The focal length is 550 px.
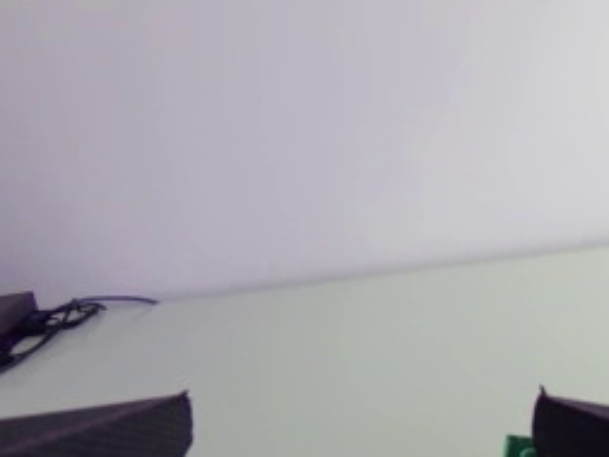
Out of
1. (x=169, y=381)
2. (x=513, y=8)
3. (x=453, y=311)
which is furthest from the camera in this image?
(x=513, y=8)

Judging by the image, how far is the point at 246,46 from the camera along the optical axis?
739 mm

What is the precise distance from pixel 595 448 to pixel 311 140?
27.75 inches

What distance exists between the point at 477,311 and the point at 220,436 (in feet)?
1.092

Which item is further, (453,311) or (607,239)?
(607,239)

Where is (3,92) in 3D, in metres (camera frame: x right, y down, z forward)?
(-0.491, -0.225, 0.775)

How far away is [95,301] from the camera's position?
0.835m

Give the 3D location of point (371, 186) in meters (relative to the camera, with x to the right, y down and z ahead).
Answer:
(0.095, -0.060, 0.772)

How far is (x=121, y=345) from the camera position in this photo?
0.673 m

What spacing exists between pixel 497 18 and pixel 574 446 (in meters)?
0.738

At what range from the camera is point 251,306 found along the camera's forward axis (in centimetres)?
74.5

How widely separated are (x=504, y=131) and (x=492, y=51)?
0.382 feet

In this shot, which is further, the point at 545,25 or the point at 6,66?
the point at 6,66

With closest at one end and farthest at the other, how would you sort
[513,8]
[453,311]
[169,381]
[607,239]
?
1. [169,381]
2. [453,311]
3. [513,8]
4. [607,239]

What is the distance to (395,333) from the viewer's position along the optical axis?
58.8 centimetres

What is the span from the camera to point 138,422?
8.7 cm

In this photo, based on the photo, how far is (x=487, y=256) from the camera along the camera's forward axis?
0.782 metres

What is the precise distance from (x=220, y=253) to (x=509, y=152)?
449 millimetres

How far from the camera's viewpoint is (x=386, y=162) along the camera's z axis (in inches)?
30.01

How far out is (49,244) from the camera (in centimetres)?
82.6

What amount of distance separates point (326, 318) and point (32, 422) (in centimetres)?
60.0

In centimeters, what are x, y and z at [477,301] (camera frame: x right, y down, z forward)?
(20.9, 8.8, 63.3)
